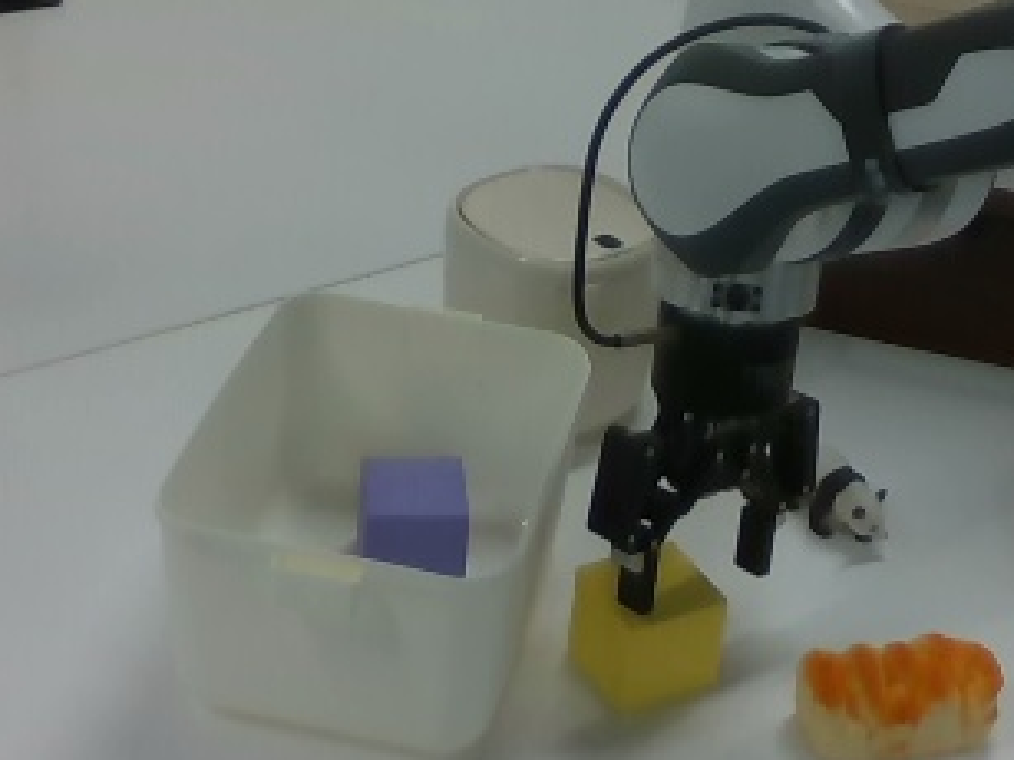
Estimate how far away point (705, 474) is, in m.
1.04
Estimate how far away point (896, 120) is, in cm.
78.2
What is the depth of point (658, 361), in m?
1.04
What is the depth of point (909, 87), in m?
0.78
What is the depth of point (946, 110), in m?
0.77
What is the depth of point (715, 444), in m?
1.05
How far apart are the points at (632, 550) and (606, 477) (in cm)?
4.2
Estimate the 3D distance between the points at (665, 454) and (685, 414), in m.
0.02
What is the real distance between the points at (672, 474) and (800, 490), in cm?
9.5
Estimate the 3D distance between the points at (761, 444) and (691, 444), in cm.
4.5
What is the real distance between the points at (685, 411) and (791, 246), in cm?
17.3
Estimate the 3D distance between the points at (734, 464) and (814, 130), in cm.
29.3
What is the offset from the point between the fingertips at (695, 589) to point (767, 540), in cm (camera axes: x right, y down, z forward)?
4.1, -2.6, 1.3
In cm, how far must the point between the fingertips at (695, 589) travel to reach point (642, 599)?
5.1
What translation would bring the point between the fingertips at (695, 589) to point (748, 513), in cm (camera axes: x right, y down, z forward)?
3.1, -4.0, 2.1
